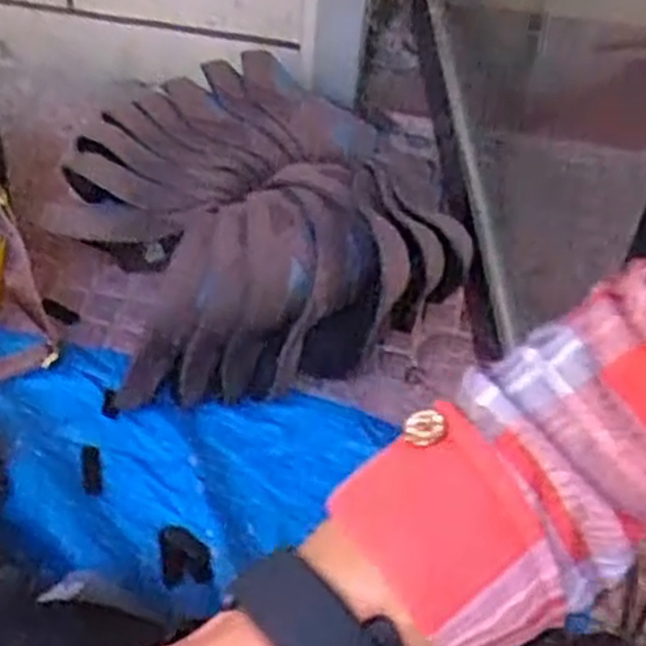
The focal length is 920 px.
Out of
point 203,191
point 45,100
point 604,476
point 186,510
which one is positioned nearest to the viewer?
point 604,476

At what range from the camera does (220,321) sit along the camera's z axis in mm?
924

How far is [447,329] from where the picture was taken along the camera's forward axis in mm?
1067

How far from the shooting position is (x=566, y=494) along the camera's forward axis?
267mm

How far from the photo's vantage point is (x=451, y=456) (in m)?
0.273

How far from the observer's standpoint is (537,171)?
4.205 ft

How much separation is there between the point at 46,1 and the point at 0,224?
0.452 m

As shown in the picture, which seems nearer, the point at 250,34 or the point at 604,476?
the point at 604,476

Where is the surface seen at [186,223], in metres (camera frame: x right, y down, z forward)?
(-0.144, -0.105, 0.964)

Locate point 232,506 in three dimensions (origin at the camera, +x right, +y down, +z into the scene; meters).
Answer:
(-0.085, 0.170, 0.878)

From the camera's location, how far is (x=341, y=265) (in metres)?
0.908

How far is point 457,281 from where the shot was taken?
95.4 centimetres

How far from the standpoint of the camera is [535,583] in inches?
10.72

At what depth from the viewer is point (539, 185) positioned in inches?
50.63

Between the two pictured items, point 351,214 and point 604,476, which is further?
point 351,214

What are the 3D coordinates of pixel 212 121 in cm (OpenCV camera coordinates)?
(-12.5, -23.0, 103.2)

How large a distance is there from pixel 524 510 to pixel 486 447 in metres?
0.019

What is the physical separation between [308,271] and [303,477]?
20.2 cm

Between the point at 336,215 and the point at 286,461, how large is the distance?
0.250 m

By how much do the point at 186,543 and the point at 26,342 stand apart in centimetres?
28.4

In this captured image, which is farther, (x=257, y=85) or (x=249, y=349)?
(x=257, y=85)

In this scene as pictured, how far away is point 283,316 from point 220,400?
0.112m

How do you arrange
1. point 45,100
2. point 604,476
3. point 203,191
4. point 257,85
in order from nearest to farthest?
point 604,476 < point 203,191 < point 257,85 < point 45,100
